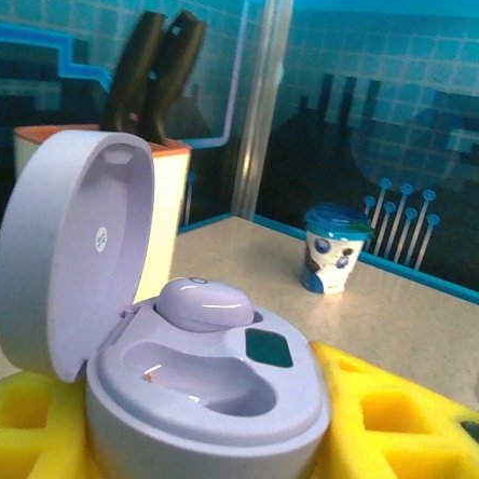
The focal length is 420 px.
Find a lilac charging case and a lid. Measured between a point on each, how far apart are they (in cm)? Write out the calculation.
Lilac charging case: pixel (232, 402), depth ≈ 6.7 cm
Lid: pixel (91, 235), depth ≈ 8.3 cm
Gap across the image ≈ 3.7 cm
Depth gap = 8.3 − 6.7 = 1.6 cm
Total distance = √(gap across the image² + depth gap²) = √(3.7² + 1.6²) = 4.0 cm
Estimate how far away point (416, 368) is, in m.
0.460
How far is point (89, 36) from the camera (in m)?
0.527
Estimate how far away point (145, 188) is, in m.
0.099
